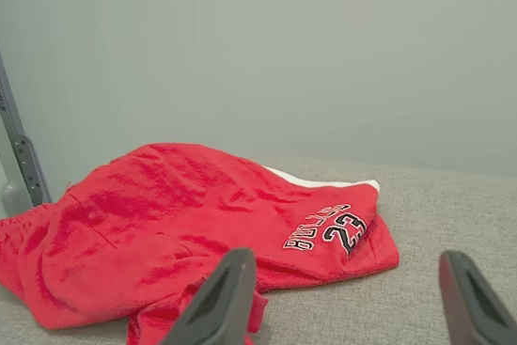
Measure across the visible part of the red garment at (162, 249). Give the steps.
Real size ≈ 26.6 cm
Edge pixels: (16, 295), (376, 184)
Apparent size = √((376 − 16)² + (295 − 184)²) = 377 px
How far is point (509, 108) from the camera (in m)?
0.711
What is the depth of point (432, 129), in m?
0.750
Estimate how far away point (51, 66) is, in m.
0.810
